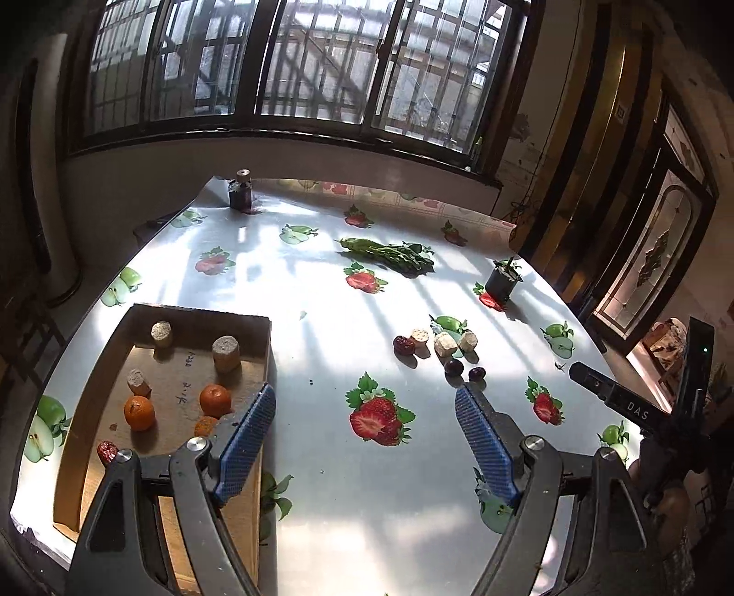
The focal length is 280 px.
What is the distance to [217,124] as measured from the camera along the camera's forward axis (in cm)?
104.7

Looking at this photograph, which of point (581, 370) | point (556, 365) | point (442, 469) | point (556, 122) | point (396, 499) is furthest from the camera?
point (556, 122)

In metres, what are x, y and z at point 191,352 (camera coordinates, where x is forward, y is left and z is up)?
(0.289, 0.209, -0.053)

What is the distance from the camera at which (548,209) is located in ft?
4.059

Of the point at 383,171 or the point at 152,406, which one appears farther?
the point at 383,171

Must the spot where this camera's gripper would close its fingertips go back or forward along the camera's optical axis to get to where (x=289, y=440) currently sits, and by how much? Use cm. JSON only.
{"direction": "forward", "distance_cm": 11.9}

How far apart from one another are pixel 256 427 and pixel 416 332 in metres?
0.314

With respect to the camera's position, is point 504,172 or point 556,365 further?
point 504,172

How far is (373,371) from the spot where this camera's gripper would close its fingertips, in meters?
0.214

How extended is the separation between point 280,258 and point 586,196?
4.722 ft

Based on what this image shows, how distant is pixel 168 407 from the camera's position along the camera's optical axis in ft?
0.752

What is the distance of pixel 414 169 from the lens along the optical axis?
48.51 inches

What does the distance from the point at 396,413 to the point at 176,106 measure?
5.641 feet

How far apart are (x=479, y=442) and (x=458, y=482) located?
0.710ft

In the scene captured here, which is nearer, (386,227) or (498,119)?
(386,227)

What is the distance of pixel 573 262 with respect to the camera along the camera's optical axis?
125.6cm

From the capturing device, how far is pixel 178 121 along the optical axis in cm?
98.6

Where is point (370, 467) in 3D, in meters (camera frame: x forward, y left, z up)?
(0.246, -0.005, -0.155)

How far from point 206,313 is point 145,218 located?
1441 millimetres

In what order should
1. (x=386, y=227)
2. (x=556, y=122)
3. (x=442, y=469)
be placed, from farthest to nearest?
(x=556, y=122), (x=386, y=227), (x=442, y=469)

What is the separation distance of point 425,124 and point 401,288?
1169mm

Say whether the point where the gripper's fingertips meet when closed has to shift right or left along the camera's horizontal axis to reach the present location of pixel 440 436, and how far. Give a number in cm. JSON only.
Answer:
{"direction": "right", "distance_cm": 8.4}

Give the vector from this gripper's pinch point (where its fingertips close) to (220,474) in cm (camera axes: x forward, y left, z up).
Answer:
(-6.8, 4.1, -1.3)

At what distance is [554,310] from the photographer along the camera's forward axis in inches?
20.68

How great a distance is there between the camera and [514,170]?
1.259 m

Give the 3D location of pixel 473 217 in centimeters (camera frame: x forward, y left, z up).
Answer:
(70.7, -29.5, 25.1)

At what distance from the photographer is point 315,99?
1.089 meters
